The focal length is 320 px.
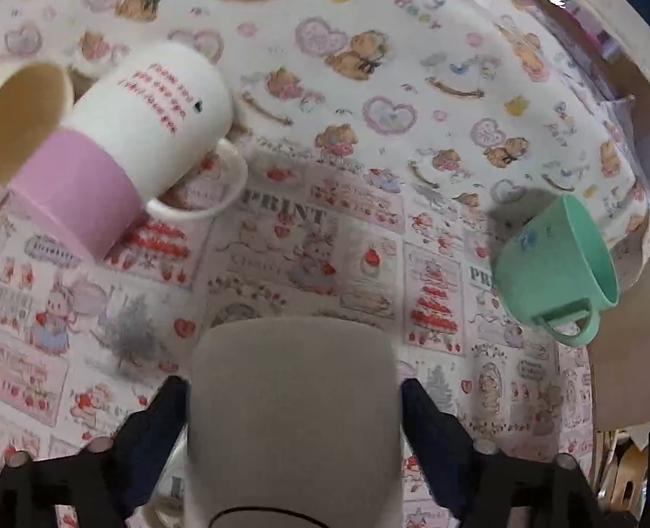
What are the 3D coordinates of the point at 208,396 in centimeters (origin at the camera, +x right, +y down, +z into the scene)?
(-3.2, 3.7, 8.0)

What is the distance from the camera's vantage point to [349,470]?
0.069 m

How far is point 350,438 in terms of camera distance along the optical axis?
0.243 ft

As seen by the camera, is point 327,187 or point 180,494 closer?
point 180,494

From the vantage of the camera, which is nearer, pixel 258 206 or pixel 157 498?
pixel 157 498

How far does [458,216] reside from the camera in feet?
0.834

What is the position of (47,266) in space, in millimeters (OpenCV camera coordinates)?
(-149, -3, 125)

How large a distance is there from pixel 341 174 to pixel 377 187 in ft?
0.094

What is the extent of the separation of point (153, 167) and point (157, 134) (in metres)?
0.016

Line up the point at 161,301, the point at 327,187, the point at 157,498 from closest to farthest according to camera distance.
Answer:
1. the point at 157,498
2. the point at 161,301
3. the point at 327,187

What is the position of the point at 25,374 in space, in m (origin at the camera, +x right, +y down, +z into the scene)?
(-0.147, 0.051, 0.097)

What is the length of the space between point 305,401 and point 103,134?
126 mm

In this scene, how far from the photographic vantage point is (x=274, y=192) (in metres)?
0.196

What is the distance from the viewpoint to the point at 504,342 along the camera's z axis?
215 mm

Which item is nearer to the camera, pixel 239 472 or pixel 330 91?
pixel 239 472

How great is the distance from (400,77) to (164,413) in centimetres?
20.4

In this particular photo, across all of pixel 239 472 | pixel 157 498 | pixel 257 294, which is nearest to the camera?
pixel 239 472

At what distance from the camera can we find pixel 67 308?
121 millimetres

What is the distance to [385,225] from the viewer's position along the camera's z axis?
0.711ft

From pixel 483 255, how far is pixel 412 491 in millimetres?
189

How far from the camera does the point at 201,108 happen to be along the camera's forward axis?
13.2 centimetres

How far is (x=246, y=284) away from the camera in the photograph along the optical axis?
163 millimetres

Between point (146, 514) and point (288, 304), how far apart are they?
0.431 feet
